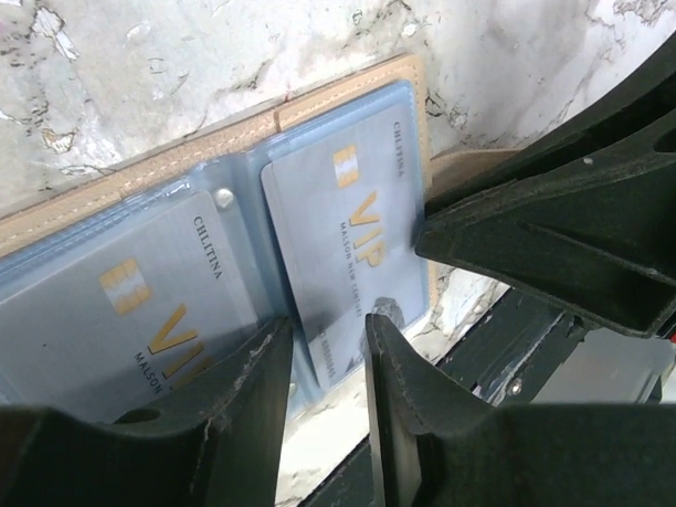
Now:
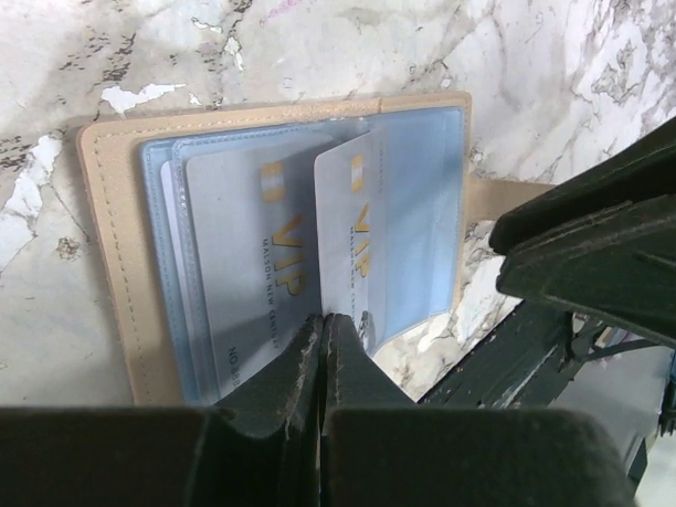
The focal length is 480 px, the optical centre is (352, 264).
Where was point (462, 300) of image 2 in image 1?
[446, 291]
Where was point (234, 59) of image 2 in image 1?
[55, 42]
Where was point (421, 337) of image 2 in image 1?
hidden
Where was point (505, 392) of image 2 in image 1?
[504, 369]
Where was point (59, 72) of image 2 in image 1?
out of view
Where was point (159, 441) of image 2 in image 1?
on the gripper
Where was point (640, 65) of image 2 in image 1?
out of view
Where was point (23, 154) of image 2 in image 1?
out of view
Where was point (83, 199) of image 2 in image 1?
out of view
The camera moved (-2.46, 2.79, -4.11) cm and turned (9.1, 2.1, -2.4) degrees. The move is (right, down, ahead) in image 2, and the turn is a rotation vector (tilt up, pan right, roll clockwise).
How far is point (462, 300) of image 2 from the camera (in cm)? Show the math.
Match in image 1: (446, 291)
Lens distortion: small
Without the rotation = (446, 291) rotated by (-9.1, -2.1, 2.4) degrees = (427, 372)
Parallax in y = 372 - 300 = 72 px
Pixels from centre = 372 - 264 = 108 px
Depth = (focal length * move down - pixels from centre * move ahead) / parallax = (480 * 2.79 - 108 * (-4.11)) / 72 = (1339.2 - (-443.88)) / 72 = 1783.08 / 72 = 24.8 cm
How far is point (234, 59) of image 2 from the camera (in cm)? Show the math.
Match in image 1: (55, 42)
Lens distortion: small
Without the rotation = (55, 42) rotated by (-9.1, -2.1, 2.4) degrees = (57, 113)
Parallax in x = 57 - 234 = -177 px
Pixels from centre = 57 - 352 = -295 px
Depth = (focal length * move right - pixels from centre * move ahead) / parallax = (480 * (-2.46) - (-295) * (-4.11)) / (-177) = (-1180.8 - 1212.45) / (-177) = -2393.25 / (-177) = 13.5 cm
